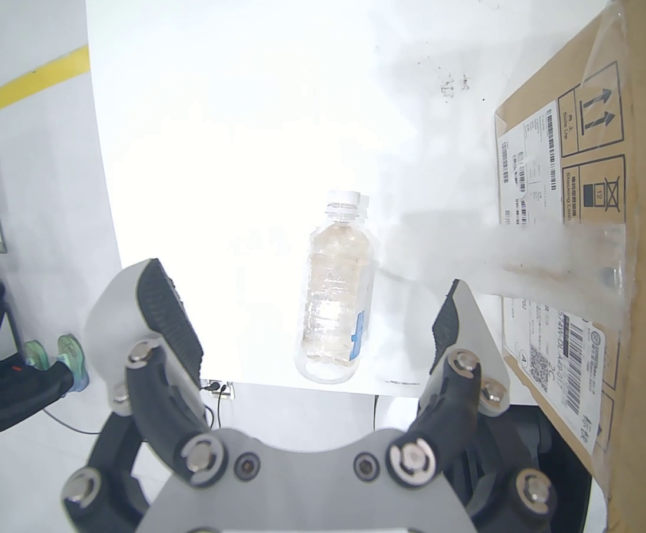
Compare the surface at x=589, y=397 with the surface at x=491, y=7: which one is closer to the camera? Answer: the surface at x=589, y=397
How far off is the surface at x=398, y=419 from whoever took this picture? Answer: about 648 mm
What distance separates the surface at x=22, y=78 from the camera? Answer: about 1038 mm
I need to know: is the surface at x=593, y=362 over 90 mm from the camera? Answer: yes
